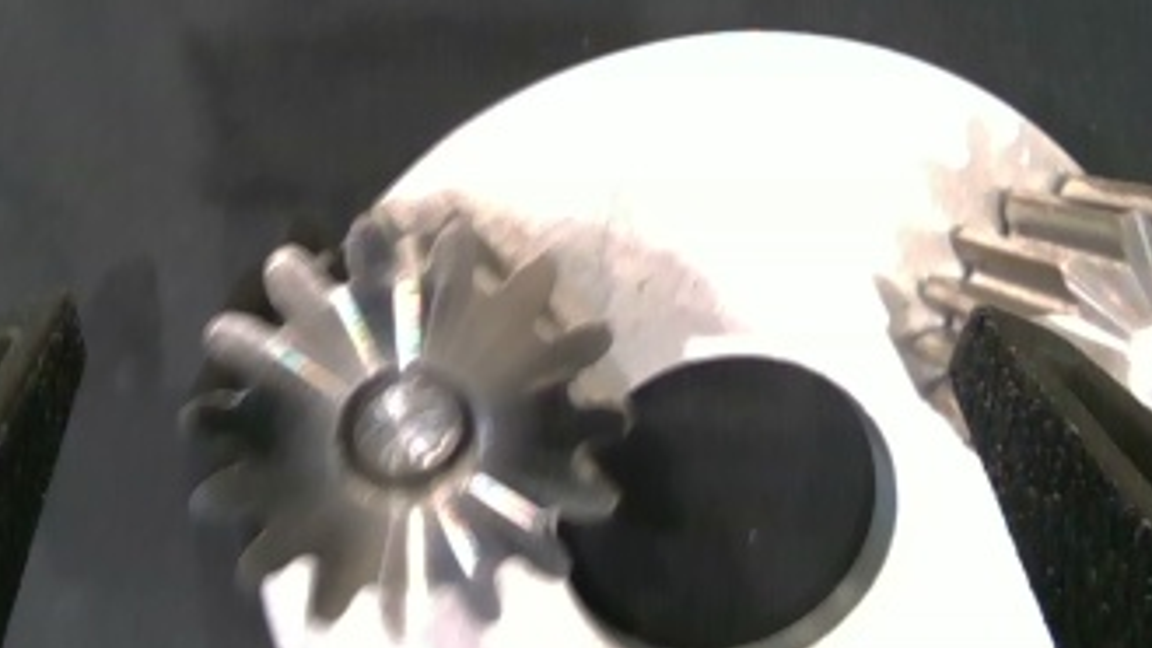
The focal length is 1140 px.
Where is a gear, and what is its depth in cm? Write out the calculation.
Position in the image: (404, 429)
Endpoints: (187, 413), (617, 431)
Span in pixels = √((617 - 187)² + (431 - 413)²) = 430 px
Actual span ≈ 5.1 cm
Distance from the camera = focal length · actual span / span in pixels = 1140 · 5.1 / 430 = 13.5 cm
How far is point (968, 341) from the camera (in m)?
0.131
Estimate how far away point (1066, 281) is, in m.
0.135
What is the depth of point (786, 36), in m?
0.153
